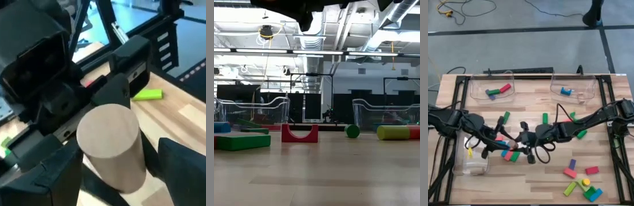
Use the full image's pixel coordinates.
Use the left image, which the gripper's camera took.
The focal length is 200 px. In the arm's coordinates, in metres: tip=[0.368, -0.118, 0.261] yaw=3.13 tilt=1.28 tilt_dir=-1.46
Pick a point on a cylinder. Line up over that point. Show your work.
Cylinder: at (112, 148)
Where the gripper would land: (120, 148)
Offset right in the picture: about 0.001 m
Offset up in the picture: about -0.015 m
Picture right, in the arm's axes = (cos(yaw), sin(yaw)) = (cos(3.13), sin(3.13)) = (-1.000, 0.012)
Picture up, in the arm's axes = (-sin(yaw), cos(yaw)) = (-0.012, -1.000)
Move = offset right * picture right + offset up * picture up = 0.001 * (-1.000, 0.012) + (-0.015) * (-0.012, -1.000) = (-0.001, 0.015) m
New position = tip + move = (0.368, -0.118) + (-0.001, 0.015) = (0.367, -0.103) m
Distance to move = sqrt((-0.001)^2 + 0.015^2) = 0.015 m
Lined up before moving (within 0.02 m)? 0.015 < 0.02, so yes
